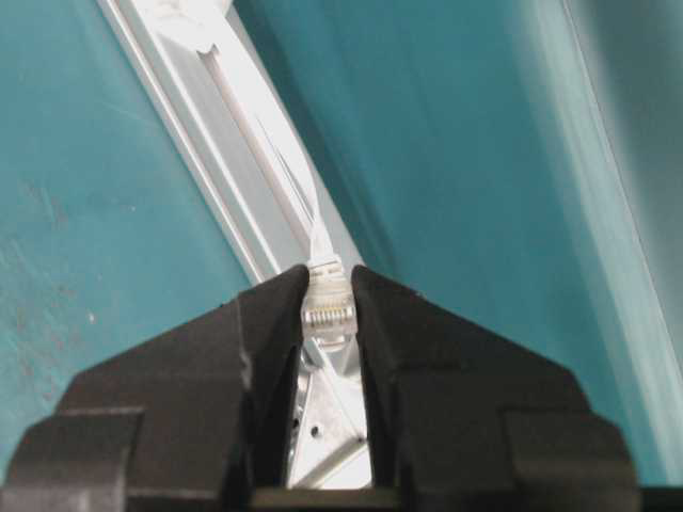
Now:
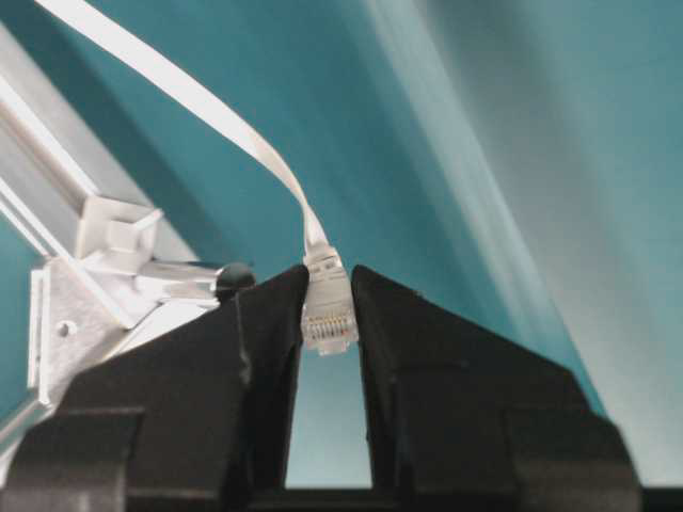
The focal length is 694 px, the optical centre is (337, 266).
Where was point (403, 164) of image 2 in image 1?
[589, 322]
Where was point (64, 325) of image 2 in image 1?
[315, 426]
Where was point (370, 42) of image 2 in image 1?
[575, 211]
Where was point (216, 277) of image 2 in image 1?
hidden
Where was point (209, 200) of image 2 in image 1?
hidden
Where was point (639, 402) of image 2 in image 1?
out of view
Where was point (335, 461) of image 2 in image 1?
out of view
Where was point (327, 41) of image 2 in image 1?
[539, 206]
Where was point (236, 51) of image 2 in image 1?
[466, 208]
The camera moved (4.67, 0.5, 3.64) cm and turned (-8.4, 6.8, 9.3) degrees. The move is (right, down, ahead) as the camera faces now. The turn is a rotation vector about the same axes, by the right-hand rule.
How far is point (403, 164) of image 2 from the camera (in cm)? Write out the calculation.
Same point in image 1: (589, 322)
Lens distortion: small
Without the rotation = (589, 322) rotated by (8.4, -6.8, -9.3) degrees = (497, 187)
Disparity in x = 497 - 403 = 94 px
Pixels from centre = 497 - 337 = 160 px
Depth = (focal length * move right - pixels from centre * move ahead) / disparity = (694 * 4.67 - 160 * 3.64) / 94 = (3240.98 - 582.4) / 94 = 2658.58 / 94 = 28.3 cm
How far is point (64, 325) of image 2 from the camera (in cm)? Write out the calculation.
Same point in image 1: (315, 426)
Lens distortion: small
Without the rotation = (315, 426) rotated by (8.4, -6.8, -9.3) degrees = (251, 331)
Disparity in x = 251 - 64 = 187 px
Pixels from centre = 251 - 337 = -86 px
Depth = (focal length * move right - pixels from centre * move ahead) / disparity = (694 * 4.67 - (-86) * 3.64) / 187 = (3240.98 - (-313.04)) / 187 = 3554.02 / 187 = 19.0 cm
